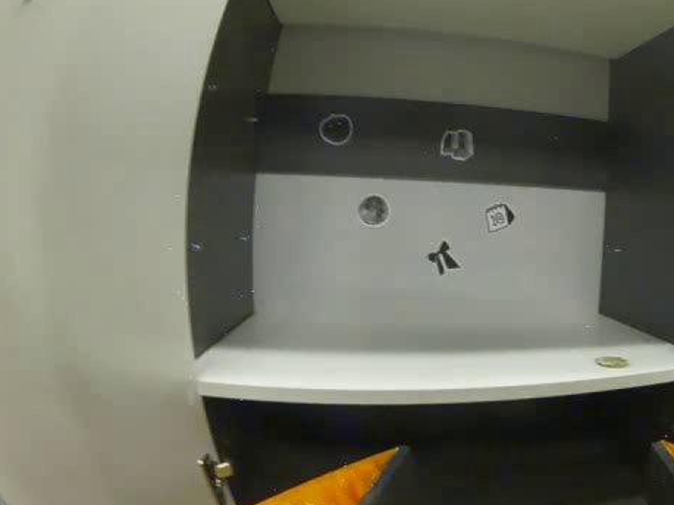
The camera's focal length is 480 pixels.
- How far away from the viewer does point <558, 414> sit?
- Depth: 59.9 centimeters.
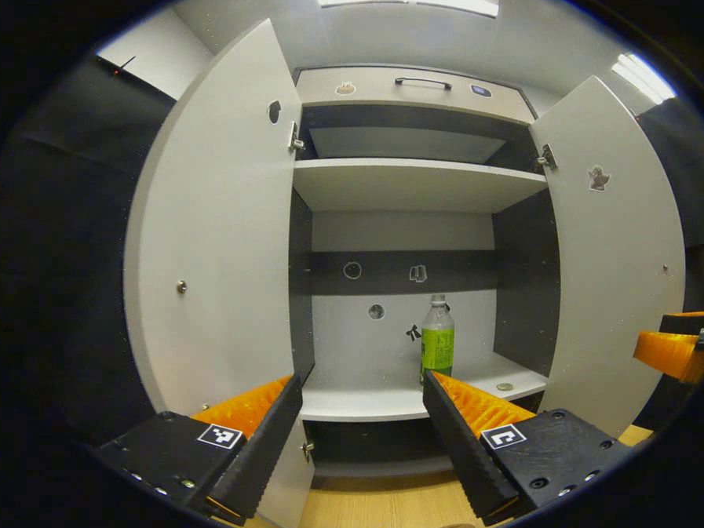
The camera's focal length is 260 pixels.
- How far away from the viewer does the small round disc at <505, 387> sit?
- Depth: 35.7 centimeters.
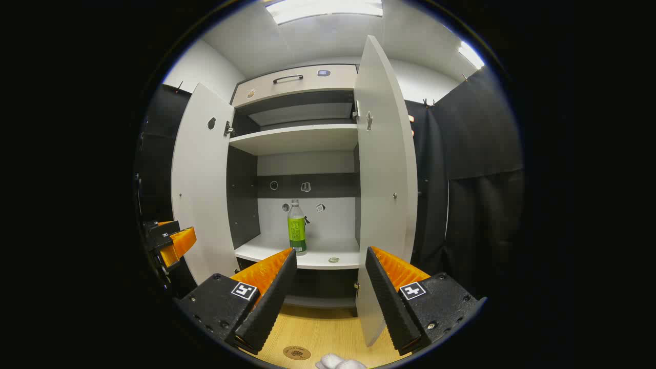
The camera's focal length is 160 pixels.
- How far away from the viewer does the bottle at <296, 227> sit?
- Depth: 50.0 centimeters.
